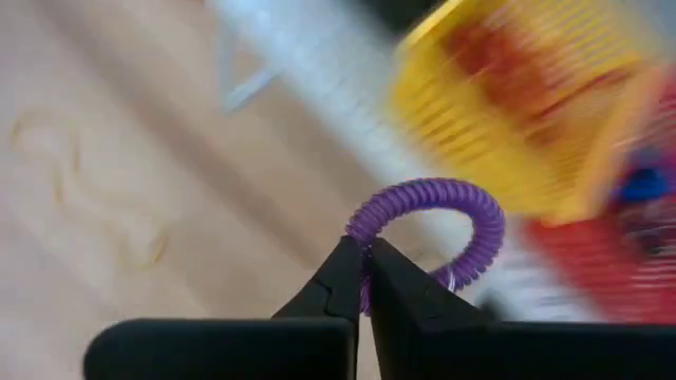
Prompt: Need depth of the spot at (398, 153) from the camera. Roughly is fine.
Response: 35 cm

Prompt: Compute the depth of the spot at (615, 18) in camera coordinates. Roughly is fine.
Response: 21 cm

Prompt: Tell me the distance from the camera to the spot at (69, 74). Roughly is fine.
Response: 27 cm

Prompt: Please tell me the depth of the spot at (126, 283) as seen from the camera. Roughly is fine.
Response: 25 cm

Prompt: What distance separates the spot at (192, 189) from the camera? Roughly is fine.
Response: 28 cm

